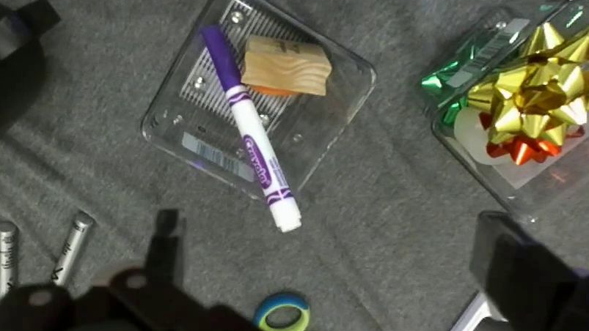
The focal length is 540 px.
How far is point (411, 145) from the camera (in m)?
0.396
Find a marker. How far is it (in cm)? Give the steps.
Location: (261, 154)
Endpoints: (209, 25), (292, 229)
Span in the image = √((292 − 209)² + (229 − 25)²) = 220 px
Real span ≈ 14.4 cm
Distance from the camera = focal length × real span / span in the image = 540 × 14.4 / 220 = 35.3 cm
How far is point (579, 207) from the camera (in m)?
0.419
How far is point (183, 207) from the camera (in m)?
0.421
